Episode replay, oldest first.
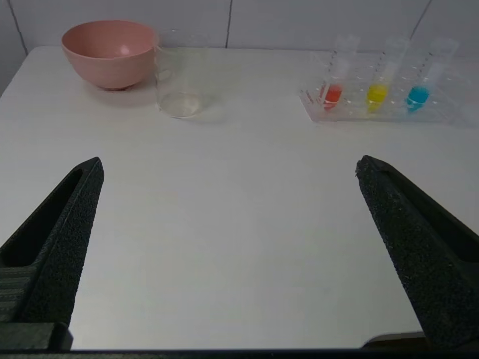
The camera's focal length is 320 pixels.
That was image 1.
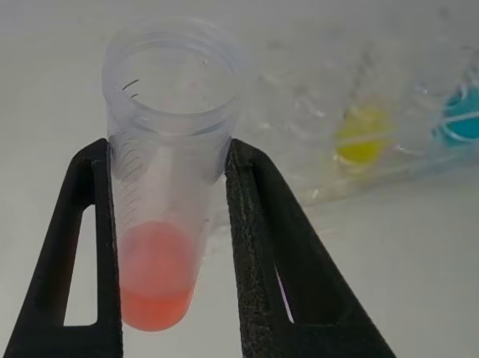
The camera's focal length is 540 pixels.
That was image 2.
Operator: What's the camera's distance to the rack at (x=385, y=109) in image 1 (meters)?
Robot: 0.552 metres
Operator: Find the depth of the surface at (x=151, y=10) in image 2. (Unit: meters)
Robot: 0.437 metres
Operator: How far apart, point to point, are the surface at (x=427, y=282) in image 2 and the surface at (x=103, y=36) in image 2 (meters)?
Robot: 0.286 metres
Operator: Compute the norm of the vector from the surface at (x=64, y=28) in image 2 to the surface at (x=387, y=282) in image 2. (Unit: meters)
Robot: 0.298 metres
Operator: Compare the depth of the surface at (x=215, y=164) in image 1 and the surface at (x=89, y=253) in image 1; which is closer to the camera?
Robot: The surface at (x=89, y=253) in image 1
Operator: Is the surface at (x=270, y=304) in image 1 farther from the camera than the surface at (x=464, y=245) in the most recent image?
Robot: No
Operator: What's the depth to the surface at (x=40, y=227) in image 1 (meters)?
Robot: 0.080 metres
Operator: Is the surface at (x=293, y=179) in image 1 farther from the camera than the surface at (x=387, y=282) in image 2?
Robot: Yes
